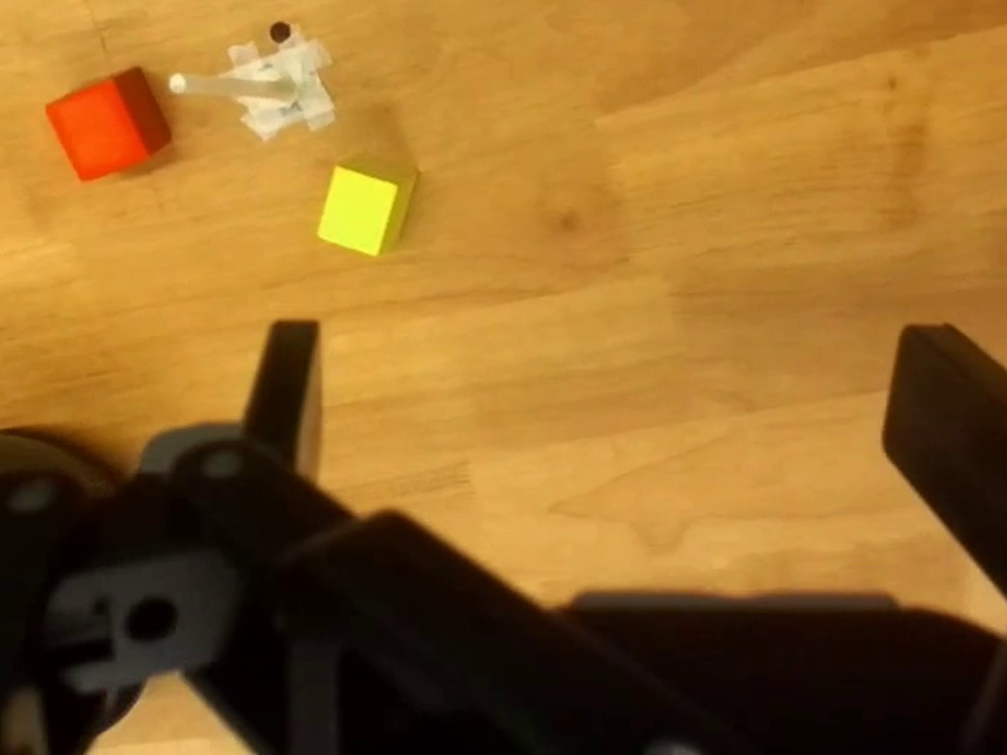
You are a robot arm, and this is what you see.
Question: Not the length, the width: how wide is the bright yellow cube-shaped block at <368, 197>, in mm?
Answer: 34 mm

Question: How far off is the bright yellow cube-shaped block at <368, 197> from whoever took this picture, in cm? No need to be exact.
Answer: 45 cm

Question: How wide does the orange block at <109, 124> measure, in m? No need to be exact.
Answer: 0.04 m

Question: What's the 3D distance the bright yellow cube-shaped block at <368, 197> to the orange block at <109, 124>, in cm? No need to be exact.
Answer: 12 cm

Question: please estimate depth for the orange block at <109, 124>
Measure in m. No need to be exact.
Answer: 0.46 m

